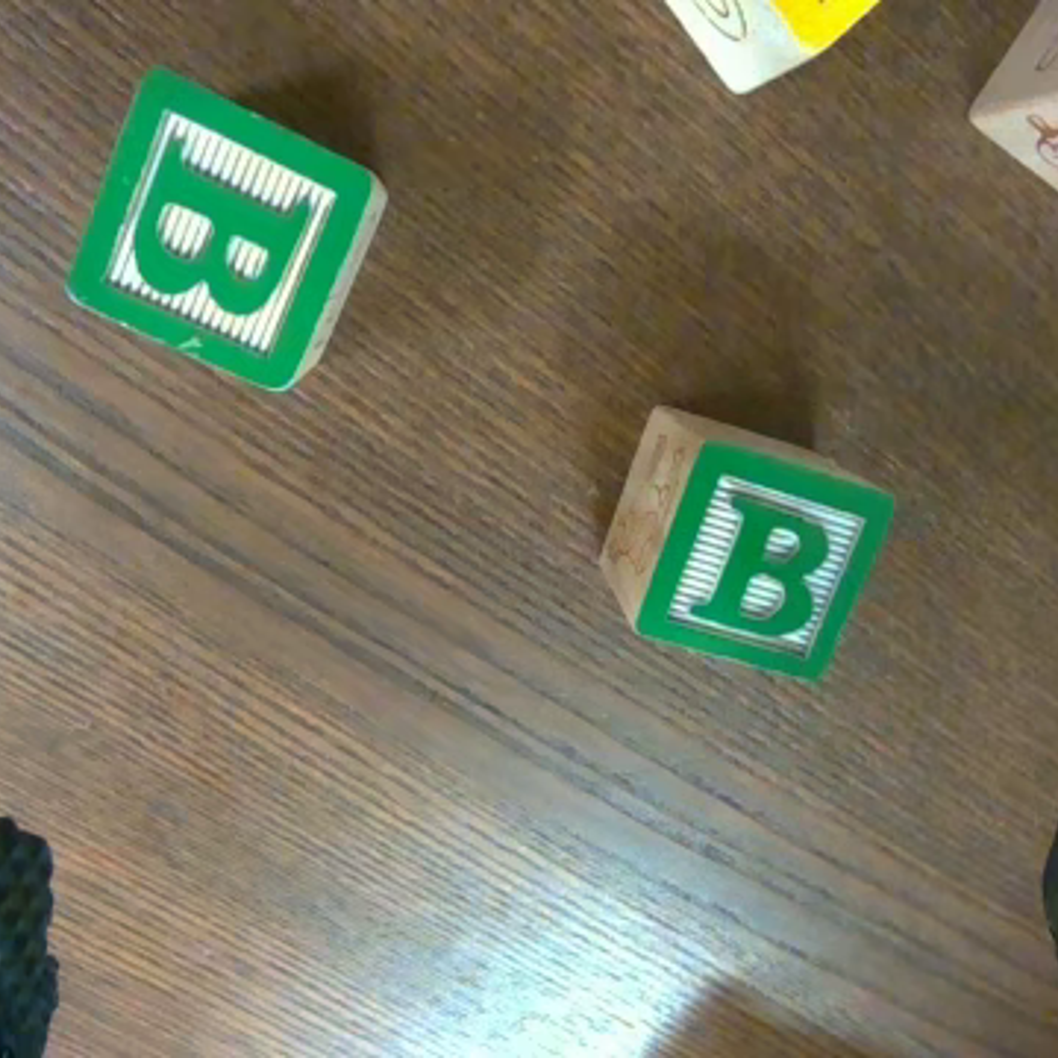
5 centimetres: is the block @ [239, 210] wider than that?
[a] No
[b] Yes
a
